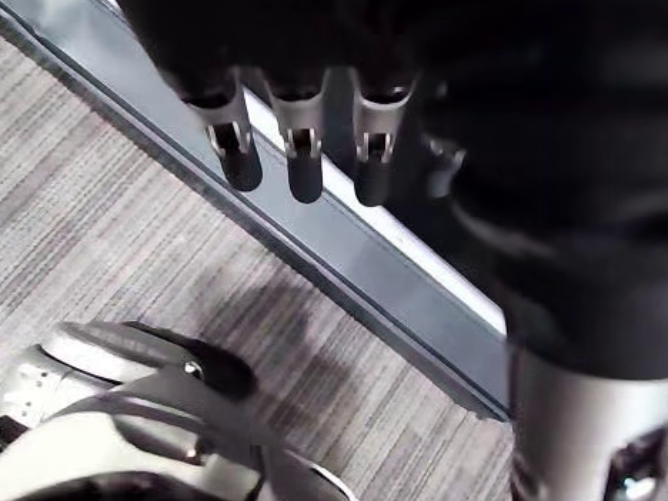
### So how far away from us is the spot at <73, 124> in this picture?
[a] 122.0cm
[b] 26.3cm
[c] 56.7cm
c

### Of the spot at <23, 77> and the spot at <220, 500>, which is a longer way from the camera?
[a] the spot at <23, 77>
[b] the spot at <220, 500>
a

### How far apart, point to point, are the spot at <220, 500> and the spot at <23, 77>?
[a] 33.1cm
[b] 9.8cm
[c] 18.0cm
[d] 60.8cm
d

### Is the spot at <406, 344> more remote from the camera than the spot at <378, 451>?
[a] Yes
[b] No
b

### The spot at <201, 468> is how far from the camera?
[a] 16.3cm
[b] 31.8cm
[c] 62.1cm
a

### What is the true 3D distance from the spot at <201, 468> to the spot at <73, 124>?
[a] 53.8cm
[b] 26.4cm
a

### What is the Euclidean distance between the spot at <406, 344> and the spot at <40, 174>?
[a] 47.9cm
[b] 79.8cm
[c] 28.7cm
a

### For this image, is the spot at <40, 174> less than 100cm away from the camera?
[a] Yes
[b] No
a

